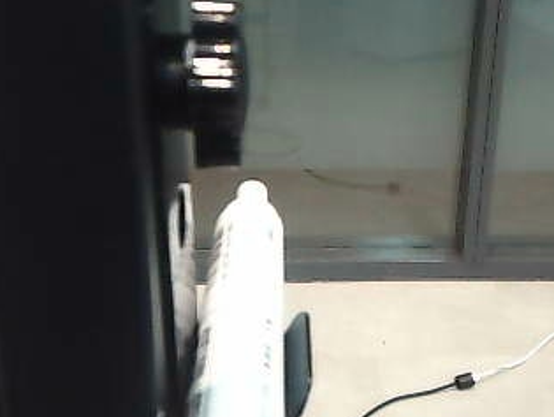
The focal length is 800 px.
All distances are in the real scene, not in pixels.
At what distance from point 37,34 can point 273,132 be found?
1660mm

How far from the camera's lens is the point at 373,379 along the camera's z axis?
148.8 centimetres

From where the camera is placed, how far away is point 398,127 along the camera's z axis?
1.723 m

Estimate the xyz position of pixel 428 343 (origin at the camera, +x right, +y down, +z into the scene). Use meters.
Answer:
(0.301, 0.269, 1.585)

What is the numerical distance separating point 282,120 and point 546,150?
1.906ft

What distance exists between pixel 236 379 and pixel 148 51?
49 millimetres

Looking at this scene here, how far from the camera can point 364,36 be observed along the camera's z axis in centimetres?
164.1

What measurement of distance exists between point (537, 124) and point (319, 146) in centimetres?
47.3

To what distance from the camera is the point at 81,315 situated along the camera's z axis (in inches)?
4.00

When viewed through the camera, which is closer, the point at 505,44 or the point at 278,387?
the point at 278,387

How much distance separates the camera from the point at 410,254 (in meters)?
1.799

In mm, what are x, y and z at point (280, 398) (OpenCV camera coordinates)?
(1, 28, 117)

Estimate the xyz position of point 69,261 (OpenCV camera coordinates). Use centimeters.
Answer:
(-2.5, 0.6, 9.9)

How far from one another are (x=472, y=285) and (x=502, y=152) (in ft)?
1.009

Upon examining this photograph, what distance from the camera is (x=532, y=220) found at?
179.7 cm

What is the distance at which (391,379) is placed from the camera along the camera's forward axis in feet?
4.881

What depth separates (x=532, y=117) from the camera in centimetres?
169.3

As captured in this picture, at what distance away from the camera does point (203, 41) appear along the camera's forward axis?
9.6cm

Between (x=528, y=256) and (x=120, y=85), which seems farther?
(x=528, y=256)

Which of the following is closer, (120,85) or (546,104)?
(120,85)

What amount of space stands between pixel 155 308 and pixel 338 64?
1.605m
